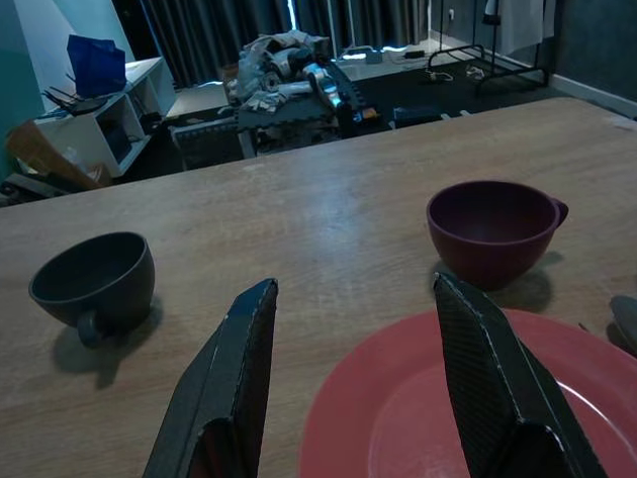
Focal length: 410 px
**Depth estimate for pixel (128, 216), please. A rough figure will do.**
Approximately 57 cm.

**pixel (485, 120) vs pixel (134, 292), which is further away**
Pixel (485, 120).

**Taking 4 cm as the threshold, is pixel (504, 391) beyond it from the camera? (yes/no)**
Yes.

